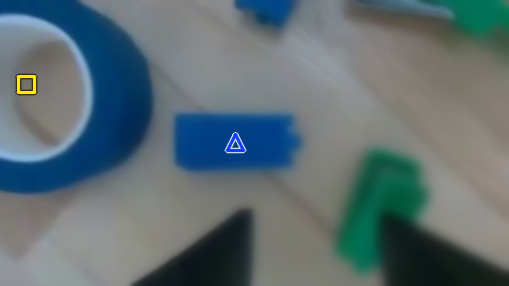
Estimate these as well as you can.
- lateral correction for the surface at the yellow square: left
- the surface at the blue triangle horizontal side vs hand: left
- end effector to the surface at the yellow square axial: 3.9 cm
